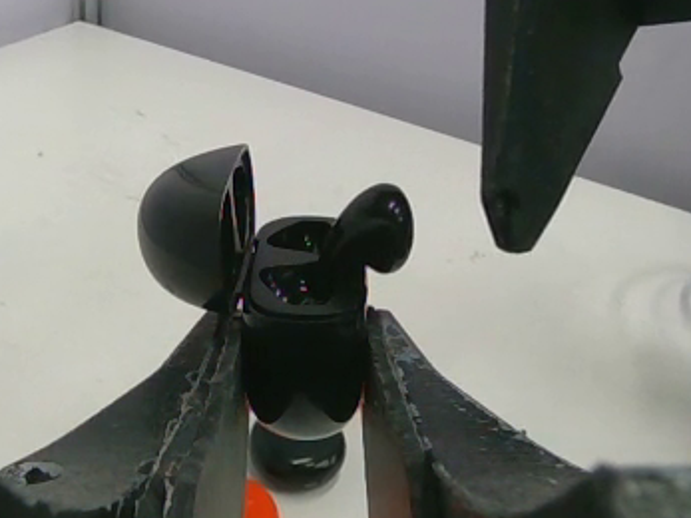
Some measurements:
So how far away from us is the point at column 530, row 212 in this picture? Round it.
13 cm
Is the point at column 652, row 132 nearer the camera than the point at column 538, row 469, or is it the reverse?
the point at column 538, row 469
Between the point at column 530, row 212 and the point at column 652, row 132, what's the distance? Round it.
69 cm
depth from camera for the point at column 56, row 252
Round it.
51 cm
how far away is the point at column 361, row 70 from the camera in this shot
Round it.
83 cm
